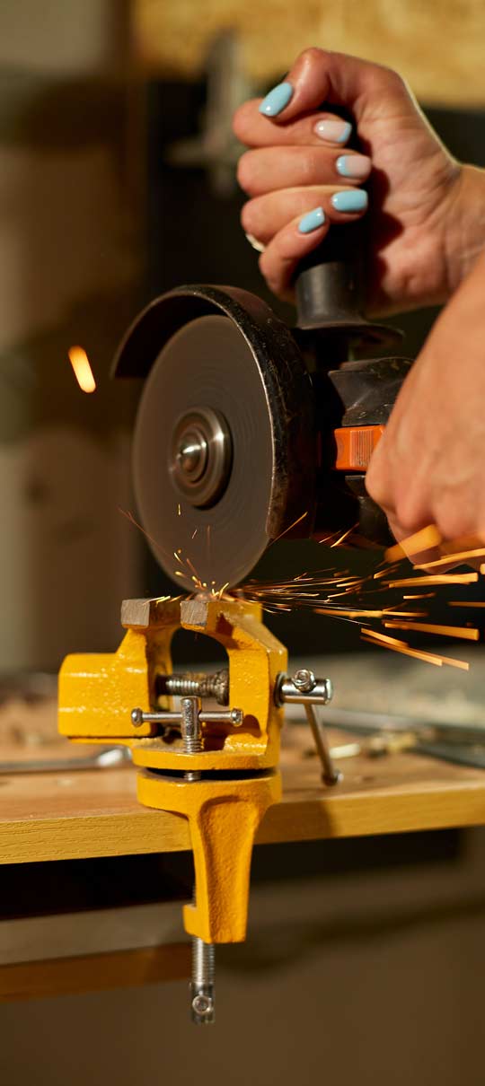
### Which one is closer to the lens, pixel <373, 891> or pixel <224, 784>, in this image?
Pixel <224, 784>.

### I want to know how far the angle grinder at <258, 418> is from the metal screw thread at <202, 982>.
Approximately 241mm.

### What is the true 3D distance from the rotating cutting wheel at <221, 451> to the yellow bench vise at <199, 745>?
Approximately 127mm.

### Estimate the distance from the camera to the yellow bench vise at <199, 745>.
Approximately 660mm.

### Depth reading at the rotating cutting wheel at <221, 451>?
Approximately 677mm.

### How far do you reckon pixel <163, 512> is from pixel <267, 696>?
Approximately 117mm.

